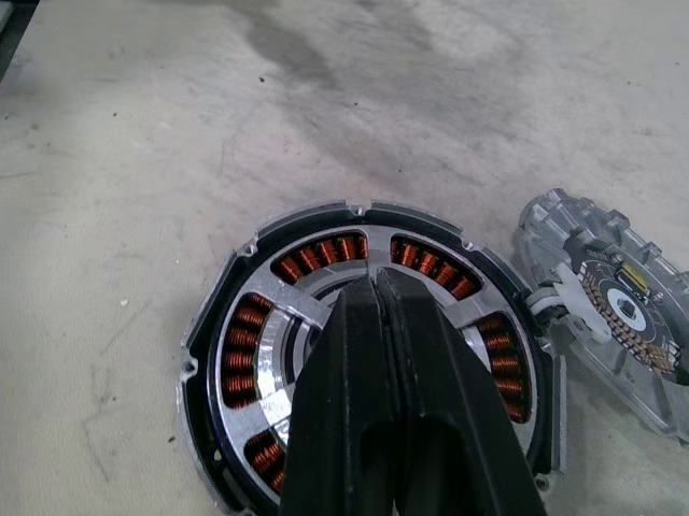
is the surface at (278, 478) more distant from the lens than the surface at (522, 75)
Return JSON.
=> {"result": false}
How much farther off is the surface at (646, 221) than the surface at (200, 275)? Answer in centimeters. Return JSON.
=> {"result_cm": 3.7}
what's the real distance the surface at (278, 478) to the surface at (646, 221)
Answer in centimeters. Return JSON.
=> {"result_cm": 17.4}
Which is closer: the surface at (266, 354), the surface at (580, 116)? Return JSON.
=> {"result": "surface at (266, 354)"}
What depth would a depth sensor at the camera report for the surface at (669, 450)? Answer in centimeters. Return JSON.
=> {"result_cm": 12.3}
